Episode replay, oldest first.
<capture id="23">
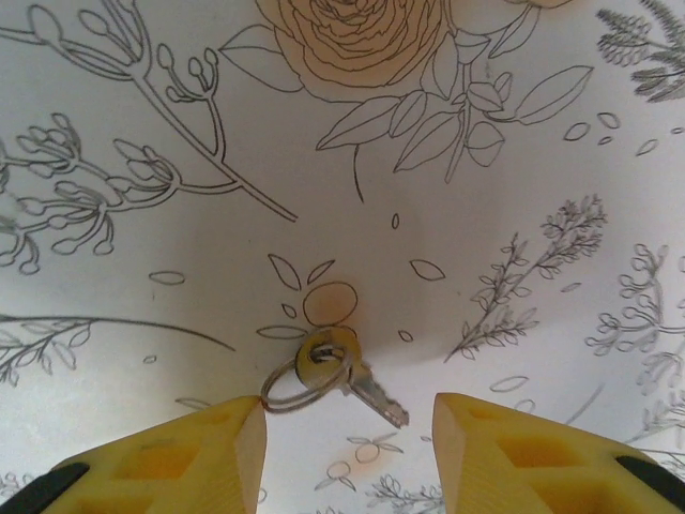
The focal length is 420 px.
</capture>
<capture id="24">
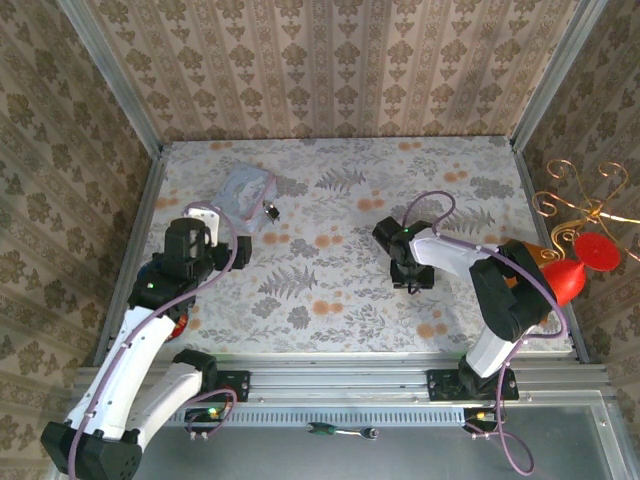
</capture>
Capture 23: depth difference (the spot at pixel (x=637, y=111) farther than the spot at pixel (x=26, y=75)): 2.8 centimeters
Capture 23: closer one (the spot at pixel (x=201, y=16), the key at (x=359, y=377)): The spot at pixel (x=201, y=16)
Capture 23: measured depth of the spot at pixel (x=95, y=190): 7.8 centimeters
